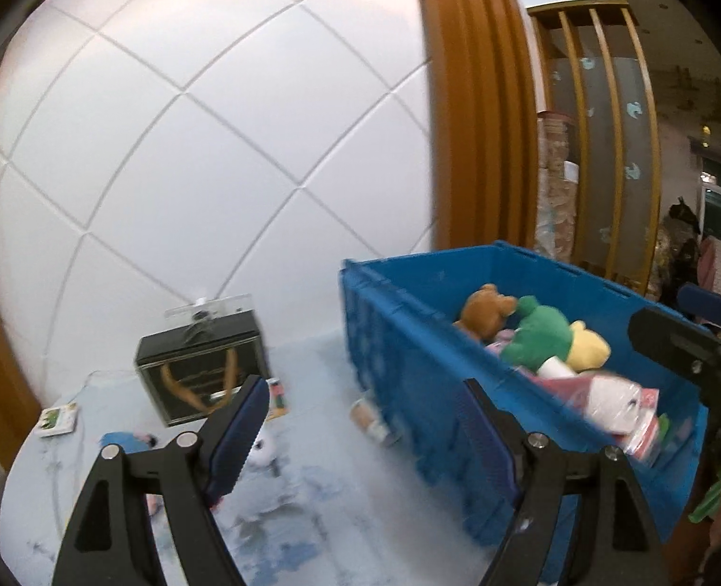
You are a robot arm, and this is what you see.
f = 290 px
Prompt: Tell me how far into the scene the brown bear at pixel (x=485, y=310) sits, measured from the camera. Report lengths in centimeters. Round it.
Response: Approximately 56 centimeters.

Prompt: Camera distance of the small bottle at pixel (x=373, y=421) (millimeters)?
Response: Depth: 491 millimeters.

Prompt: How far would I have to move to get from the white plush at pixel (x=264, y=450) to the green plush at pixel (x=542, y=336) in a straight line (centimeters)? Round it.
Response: That's roughly 50 centimeters.

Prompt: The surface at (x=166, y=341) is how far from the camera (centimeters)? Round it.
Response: Roughly 49 centimeters.

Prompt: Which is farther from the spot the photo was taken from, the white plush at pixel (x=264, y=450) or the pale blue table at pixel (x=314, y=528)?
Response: the white plush

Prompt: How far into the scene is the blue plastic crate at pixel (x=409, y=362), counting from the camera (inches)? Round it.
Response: It's 13 inches away.

